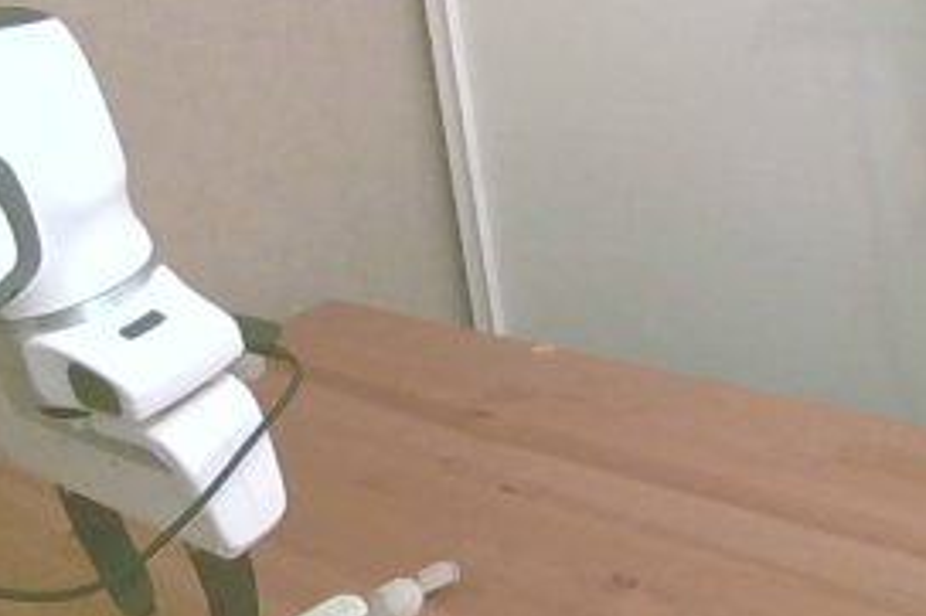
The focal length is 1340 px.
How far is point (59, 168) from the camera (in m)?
0.58
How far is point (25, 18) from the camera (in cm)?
58.1
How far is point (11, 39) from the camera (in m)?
0.57
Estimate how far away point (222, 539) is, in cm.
60.7
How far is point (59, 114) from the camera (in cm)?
58.4
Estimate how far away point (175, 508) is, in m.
0.62
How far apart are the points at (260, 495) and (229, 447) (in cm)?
2.9
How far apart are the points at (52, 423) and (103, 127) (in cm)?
17.0
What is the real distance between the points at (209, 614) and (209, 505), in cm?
10.2
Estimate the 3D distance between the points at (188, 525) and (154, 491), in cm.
2.4
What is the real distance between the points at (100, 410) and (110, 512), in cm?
14.5
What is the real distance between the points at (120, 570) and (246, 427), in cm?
17.8
